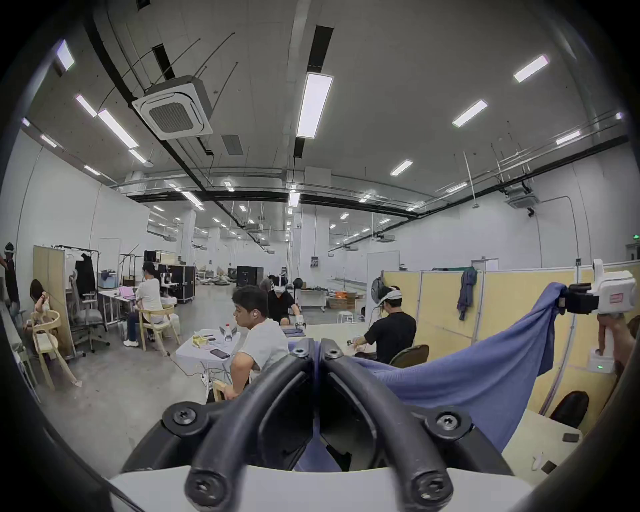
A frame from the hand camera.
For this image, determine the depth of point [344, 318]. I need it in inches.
About 161.4 in.

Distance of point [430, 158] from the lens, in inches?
Roughly 205.4 in.

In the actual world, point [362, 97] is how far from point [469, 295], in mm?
About 4399 mm.

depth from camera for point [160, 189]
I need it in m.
4.941 m or so.

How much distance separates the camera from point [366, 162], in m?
The depth is 6.095 m.

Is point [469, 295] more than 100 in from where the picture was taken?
No.

